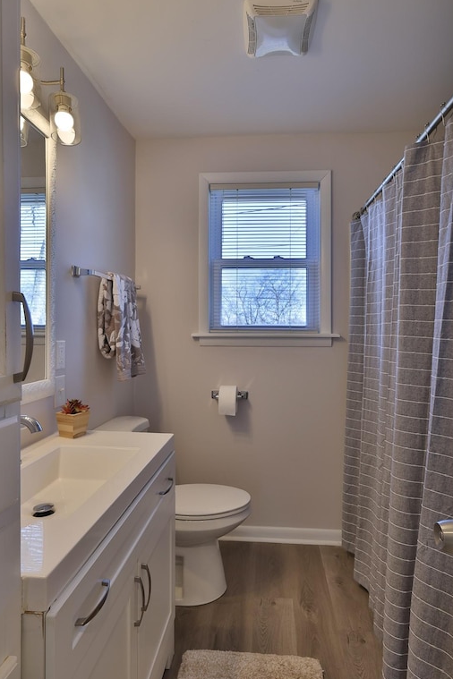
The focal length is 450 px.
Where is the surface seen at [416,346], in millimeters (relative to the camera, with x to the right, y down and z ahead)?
(632, 22, 1488)

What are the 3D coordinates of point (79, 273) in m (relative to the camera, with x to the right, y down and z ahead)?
(-0.61, -0.28, 1.86)

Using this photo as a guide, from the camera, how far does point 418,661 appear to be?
1.28m

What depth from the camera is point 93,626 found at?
972mm

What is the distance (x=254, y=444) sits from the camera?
8.78 ft

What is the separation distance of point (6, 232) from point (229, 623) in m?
1.93

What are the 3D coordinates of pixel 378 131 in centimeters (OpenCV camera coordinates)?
(87, -119, 252)

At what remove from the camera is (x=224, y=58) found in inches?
72.1

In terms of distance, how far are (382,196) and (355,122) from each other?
739 millimetres

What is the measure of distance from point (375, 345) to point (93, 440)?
1296 mm

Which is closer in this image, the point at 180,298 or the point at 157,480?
the point at 157,480

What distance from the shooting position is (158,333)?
2.71 m

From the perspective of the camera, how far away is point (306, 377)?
2628mm

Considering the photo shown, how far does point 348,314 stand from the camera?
256cm

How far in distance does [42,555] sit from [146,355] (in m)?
1.90

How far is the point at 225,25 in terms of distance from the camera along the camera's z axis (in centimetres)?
162

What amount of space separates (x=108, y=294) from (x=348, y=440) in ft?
4.81

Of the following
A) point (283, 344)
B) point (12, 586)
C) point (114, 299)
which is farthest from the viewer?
point (283, 344)

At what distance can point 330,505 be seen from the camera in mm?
2657

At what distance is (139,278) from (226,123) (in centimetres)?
102

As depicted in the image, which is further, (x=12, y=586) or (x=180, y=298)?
(x=180, y=298)

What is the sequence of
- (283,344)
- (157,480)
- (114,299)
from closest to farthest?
(157,480), (114,299), (283,344)

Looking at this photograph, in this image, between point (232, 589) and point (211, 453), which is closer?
point (232, 589)
